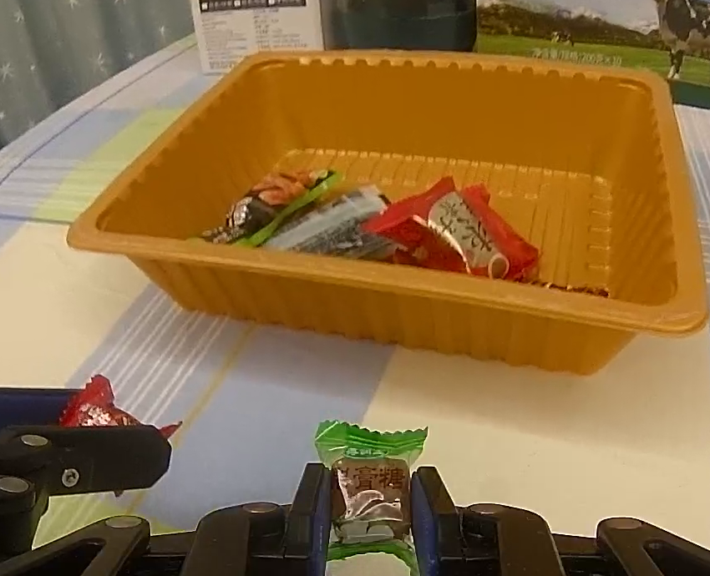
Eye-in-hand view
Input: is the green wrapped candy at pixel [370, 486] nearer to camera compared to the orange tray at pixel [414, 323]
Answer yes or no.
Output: Yes
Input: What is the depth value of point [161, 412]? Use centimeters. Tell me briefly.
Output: About 26.3 centimetres.
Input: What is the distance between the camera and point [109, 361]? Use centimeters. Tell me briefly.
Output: Estimated at 29.1 centimetres.
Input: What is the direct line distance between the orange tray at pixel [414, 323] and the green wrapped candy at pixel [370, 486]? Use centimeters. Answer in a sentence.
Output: They're about 12.6 centimetres apart.
